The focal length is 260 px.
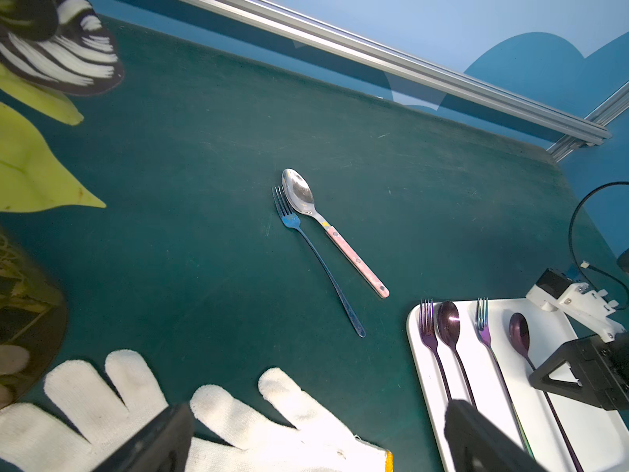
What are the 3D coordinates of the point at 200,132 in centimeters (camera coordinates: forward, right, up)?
(37.9, -15.8, 13.3)

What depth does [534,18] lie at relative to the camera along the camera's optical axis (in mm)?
534

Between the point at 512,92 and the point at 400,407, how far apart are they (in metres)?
0.73

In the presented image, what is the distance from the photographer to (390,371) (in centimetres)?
29.2

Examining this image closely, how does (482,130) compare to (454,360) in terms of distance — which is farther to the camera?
(482,130)

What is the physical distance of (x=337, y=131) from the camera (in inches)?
18.52

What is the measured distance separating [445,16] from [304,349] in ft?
2.03

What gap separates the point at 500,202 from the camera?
52.1cm

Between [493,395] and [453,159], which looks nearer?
[493,395]

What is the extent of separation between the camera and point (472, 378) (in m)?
0.32

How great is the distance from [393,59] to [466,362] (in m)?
0.52

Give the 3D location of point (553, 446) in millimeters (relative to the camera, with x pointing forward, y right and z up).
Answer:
(304, 294, -241)

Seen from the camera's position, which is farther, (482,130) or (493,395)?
(482,130)

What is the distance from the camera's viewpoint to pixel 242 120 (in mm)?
415

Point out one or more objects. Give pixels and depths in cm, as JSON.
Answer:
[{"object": "purple fork", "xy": [429, 327], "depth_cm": 32.5}]

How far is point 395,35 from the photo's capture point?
54.0 centimetres

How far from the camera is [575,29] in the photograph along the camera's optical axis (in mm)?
552

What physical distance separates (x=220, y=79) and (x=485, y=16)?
51.5 centimetres
